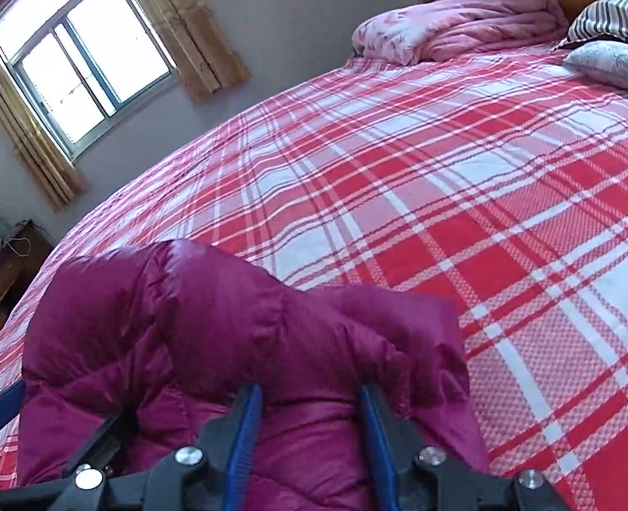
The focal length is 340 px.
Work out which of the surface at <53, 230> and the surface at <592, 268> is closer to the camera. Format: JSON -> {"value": "surface at <592, 268>"}
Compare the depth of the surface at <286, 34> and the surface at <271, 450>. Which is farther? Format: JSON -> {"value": "surface at <286, 34>"}
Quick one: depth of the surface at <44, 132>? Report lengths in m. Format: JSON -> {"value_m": 1.63}
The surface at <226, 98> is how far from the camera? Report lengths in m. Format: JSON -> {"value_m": 1.91}
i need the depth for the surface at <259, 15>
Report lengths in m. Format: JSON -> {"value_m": 1.66}
